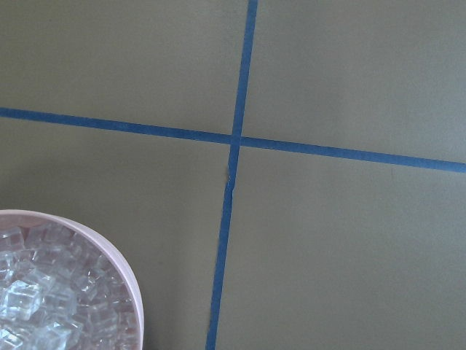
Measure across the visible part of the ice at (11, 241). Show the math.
Actual size ~ 2.1 cm
Edges: (10, 228), (12, 250)
Apparent size = sqrt((12 - 10)**2 + (250 - 228)**2) = 22 px
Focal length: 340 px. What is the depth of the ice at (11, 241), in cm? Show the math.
Distance = focal length * actual size / apparent size = 340 * 2.1 / 22 = 32.5 cm
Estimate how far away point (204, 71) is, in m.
0.363
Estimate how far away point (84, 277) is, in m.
0.302
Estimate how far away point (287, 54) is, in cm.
36.5
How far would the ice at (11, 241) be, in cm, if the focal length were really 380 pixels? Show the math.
Distance = focal length * actual size / apparent size = 380 * 2.1 / 22 = 36.3 cm
